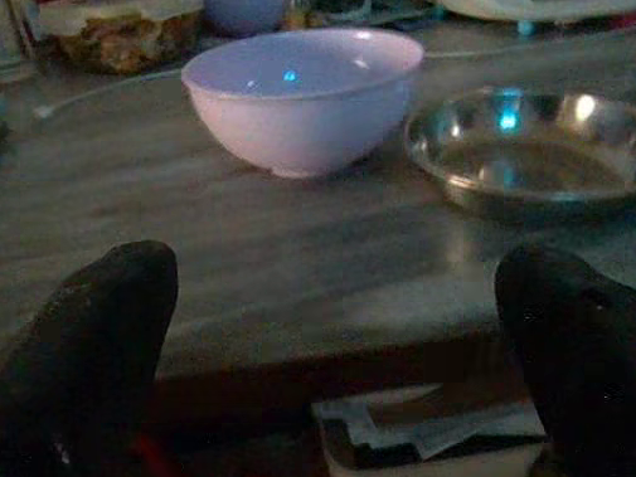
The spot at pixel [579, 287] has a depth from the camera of 78 millimetres.
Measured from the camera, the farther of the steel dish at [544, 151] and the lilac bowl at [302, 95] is the steel dish.
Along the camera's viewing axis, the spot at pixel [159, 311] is 92 millimetres out.
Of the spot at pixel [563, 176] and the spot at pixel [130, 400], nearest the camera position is the spot at pixel [130, 400].
